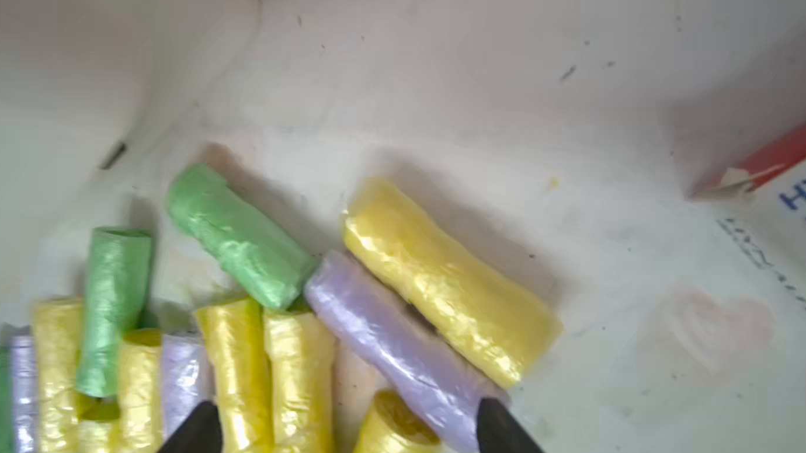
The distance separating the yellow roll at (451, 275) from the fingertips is 10.1 centimetres.
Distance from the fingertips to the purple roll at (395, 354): 10.1 centimetres.
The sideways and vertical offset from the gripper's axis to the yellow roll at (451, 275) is 4.7 centimetres right and 2.6 centimetres down.
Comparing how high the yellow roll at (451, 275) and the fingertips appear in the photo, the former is higher.
